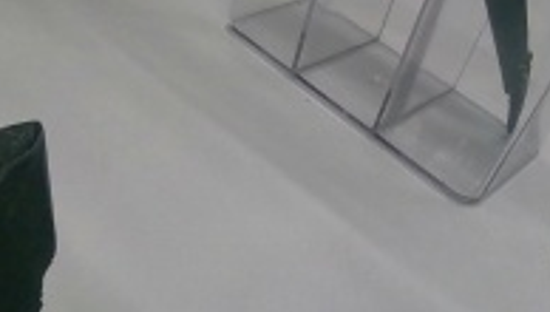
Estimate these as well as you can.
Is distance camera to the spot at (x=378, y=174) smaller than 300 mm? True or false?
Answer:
true
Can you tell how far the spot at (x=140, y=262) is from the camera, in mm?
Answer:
167 mm
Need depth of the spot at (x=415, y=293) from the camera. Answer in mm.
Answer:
181 mm
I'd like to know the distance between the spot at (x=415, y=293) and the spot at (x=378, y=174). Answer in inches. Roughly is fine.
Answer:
2 in
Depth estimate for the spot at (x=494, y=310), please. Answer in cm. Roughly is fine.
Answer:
18 cm
